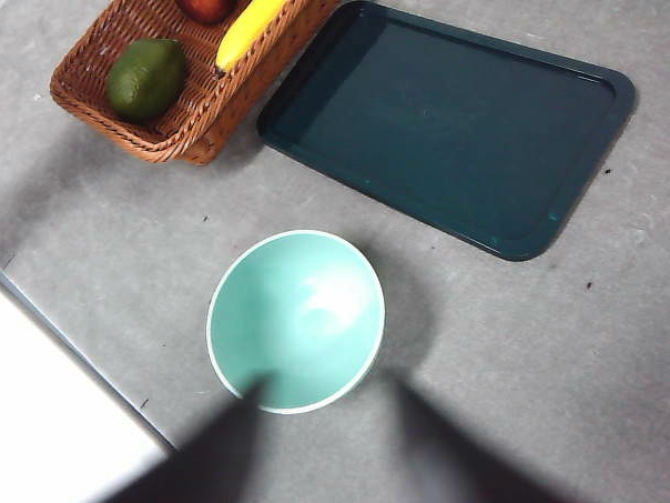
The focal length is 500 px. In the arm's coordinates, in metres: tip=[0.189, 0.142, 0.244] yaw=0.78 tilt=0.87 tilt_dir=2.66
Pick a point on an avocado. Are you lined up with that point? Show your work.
Avocado: pixel (145, 78)
Going straight down, the gripper lands at: (443, 460)
Error right in the image ≈ -0.229 m
Error up in the image ≈ 0.323 m
Image right, in the arm's axes = (cos(yaw), sin(yaw)) = (cos(0.78), sin(0.78)) = (0.711, 0.703)
Image up, in the arm's axes = (-sin(yaw), cos(yaw)) = (-0.703, 0.711)
Move = error right × image right + error up × image up = -0.229 × (0.711, 0.703) + 0.323 × (-0.703, 0.711) = (-0.390, 0.069) m
Target = tip + move = (0.189, 0.142) + (-0.390, 0.069) = (-0.201, 0.211) m
Length of the move = √((-0.390)² + 0.069²) = 0.396 m
Lined up (within 0.02 m)? 0.396 ≥ 0.02, so no
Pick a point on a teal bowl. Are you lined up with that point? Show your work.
Teal bowl: pixel (296, 320)
Going straight down, the gripper lands at: (443, 460)
Error right in the image ≈ -0.097 m
Error up in the image ≈ 0.098 m
Image right, in the arm's axes = (cos(yaw), sin(yaw)) = (cos(0.78), sin(0.78)) = (0.711, 0.703)
Image up, in the arm's axes = (-sin(yaw), cos(yaw)) = (-0.703, 0.711)
Move = error right × image right + error up × image up = -0.097 × (0.711, 0.703) + 0.098 × (-0.703, 0.711) = (-0.138, 0.001) m
Target = tip + move = (0.189, 0.142) + (-0.138, 0.001) = (0.051, 0.143) m
Length of the move = √((-0.138)² + 0.001²) = 0.138 m
Lined up (within 0.02 m)? 0.138 ≥ 0.02, so no
